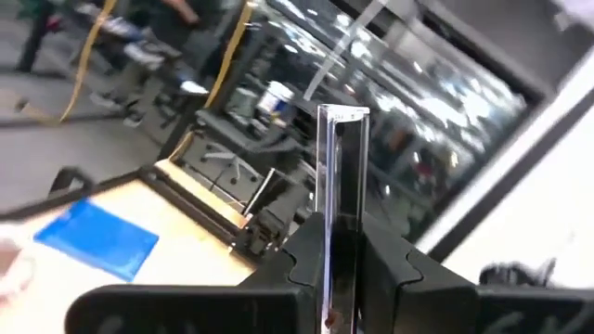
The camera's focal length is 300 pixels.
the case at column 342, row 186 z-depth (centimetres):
8.5
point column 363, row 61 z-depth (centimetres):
349.0
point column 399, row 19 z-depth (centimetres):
333.3
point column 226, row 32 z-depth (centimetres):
285.5
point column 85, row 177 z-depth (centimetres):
64.0
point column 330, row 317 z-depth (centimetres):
8.9
